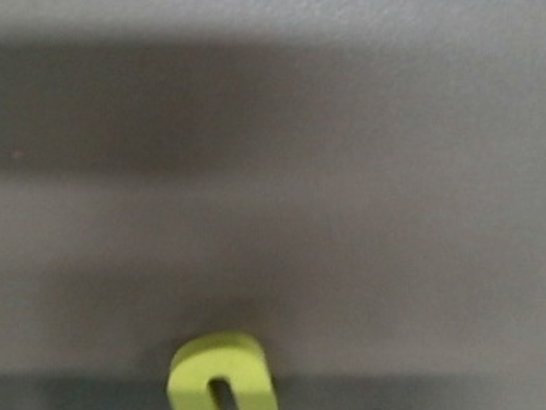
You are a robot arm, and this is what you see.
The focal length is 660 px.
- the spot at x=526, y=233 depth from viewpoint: 15.5 cm
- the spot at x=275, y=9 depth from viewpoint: 13.6 cm
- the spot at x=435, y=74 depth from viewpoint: 14.3 cm
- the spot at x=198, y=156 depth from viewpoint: 14.3 cm
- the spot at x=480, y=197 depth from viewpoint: 15.1 cm
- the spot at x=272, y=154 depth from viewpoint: 14.5 cm
